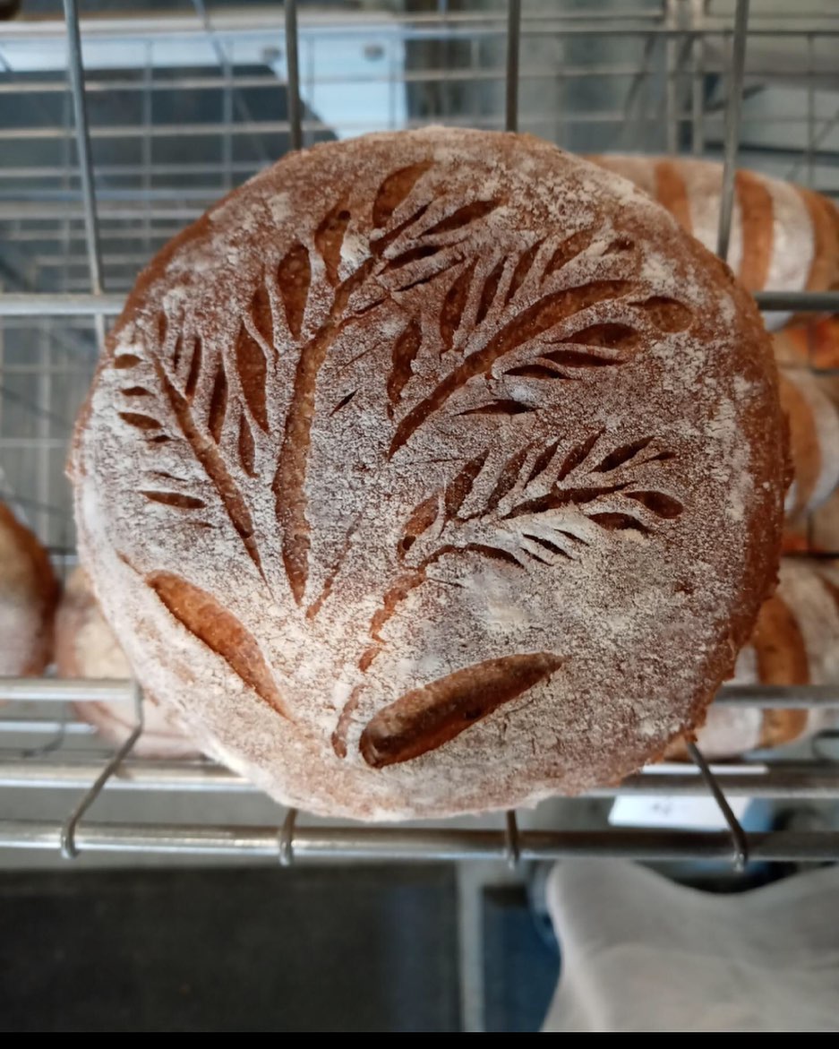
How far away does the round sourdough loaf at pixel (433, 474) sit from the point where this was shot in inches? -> roughly 14.0 inches
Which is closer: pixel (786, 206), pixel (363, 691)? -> pixel (363, 691)
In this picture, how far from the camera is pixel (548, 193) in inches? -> roughly 14.6 inches
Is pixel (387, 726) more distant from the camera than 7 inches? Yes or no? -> yes
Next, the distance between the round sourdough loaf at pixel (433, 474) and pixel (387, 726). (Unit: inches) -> roughly 3.5 inches
